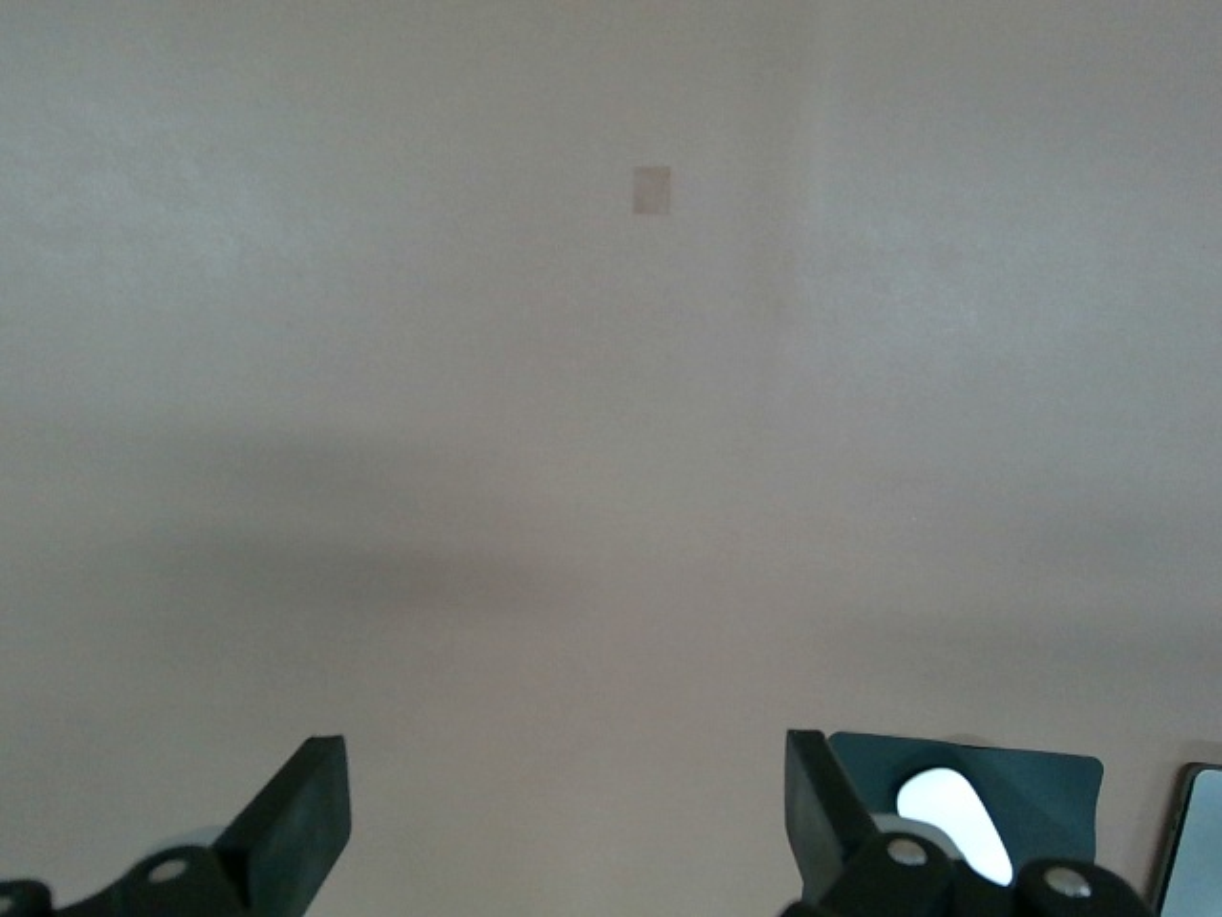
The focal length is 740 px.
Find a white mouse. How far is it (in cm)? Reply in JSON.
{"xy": [949, 810], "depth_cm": 51.9}
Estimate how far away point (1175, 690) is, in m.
0.524
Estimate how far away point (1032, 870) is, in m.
0.099
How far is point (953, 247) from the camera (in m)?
0.478
